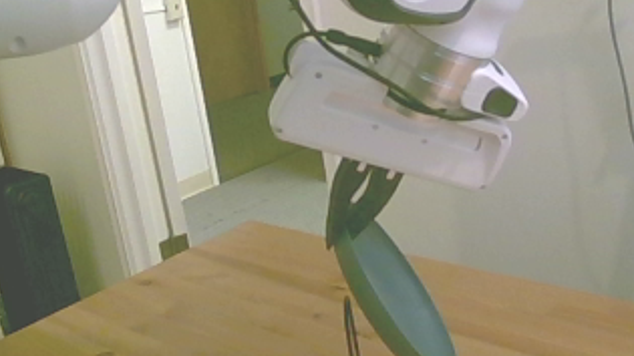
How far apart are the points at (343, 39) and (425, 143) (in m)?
0.113
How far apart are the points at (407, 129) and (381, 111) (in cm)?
2.8
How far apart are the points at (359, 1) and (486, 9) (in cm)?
10.6
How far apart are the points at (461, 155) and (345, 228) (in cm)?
12.0
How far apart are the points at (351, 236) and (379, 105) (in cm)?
13.4
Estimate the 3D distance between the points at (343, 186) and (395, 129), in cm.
7.2
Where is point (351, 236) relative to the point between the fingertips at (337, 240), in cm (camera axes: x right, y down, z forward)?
1.3, -0.5, -1.3
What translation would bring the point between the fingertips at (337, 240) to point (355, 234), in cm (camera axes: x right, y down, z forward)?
1.6, -0.7, -1.4
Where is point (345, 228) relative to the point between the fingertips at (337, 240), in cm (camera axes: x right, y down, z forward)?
0.8, -1.3, -1.9
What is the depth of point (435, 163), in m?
0.661
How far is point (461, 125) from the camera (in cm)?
64.5
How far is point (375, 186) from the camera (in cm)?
67.1
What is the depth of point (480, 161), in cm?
66.8
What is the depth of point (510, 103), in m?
0.624
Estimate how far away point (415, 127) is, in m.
0.642
